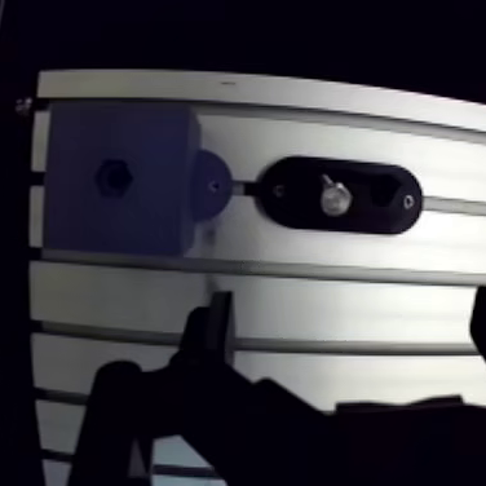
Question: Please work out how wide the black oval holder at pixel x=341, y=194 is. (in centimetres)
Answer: Roughly 4.5 cm.

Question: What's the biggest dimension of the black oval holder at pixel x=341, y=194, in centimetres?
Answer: It's about 10.7 cm long.

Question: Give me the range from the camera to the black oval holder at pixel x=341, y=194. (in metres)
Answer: Looks like 0.263 m.

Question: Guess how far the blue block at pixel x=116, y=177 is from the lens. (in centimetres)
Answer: I'd say 23.8 cm.

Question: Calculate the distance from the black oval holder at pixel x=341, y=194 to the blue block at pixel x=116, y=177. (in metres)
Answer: It's about 0.118 m.

